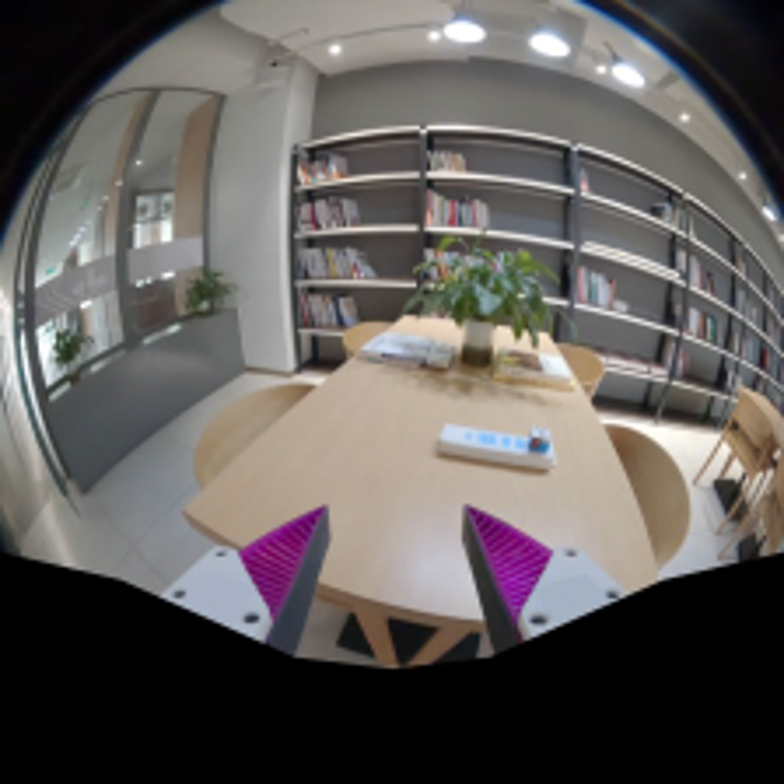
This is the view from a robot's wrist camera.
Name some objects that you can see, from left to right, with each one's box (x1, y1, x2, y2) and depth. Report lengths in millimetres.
- green potted plant: [186, 270, 234, 315]; 2181 mm
- wooden chair: [196, 385, 312, 486]; 634 mm
- wooden chair: [343, 322, 392, 357]; 1192 mm
- green potted plant: [402, 234, 560, 368]; 659 mm
- white power strip: [438, 424, 556, 469]; 474 mm
- book: [494, 346, 574, 388]; 755 mm
- wooden chair: [556, 343, 606, 399]; 1085 mm

